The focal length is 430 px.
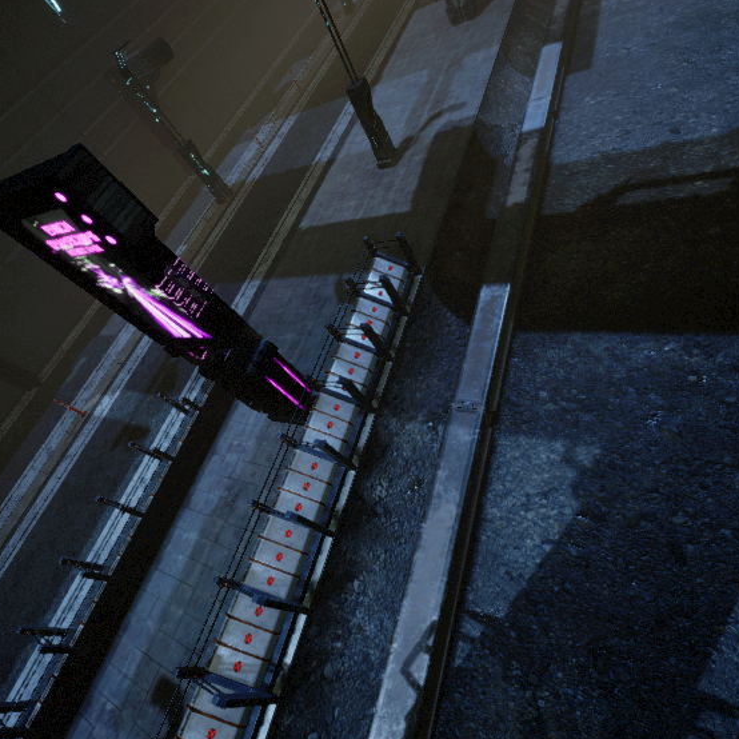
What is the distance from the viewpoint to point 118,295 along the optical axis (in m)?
6.61

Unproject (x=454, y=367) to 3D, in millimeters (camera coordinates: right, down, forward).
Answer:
(1852, -59, 9434)

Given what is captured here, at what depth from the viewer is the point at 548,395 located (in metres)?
8.36

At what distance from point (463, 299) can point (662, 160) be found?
5803mm

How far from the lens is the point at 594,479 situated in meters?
7.28

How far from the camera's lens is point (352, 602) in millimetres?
7410

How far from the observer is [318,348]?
1020 centimetres

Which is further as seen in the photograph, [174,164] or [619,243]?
[174,164]

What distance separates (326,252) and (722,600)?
10.8 metres

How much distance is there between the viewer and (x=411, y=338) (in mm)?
9461

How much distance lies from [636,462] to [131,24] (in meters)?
24.4

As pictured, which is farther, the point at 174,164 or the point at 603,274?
the point at 174,164

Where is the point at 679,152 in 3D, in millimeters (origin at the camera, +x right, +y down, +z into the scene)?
(7349, -5161, 10110)

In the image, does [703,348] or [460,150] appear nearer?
[703,348]

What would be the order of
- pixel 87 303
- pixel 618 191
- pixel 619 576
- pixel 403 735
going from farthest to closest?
pixel 87 303 > pixel 618 191 > pixel 619 576 > pixel 403 735

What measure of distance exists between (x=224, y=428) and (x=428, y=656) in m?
6.35

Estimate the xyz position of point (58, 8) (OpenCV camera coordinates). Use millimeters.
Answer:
(-11816, -13687, 15575)

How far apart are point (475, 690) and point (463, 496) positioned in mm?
2726

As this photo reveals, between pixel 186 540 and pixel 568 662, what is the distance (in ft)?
23.4

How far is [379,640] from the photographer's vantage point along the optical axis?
7222mm

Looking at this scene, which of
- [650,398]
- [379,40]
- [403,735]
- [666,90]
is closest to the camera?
[403,735]

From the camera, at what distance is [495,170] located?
12.2 m

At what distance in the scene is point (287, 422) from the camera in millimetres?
9274
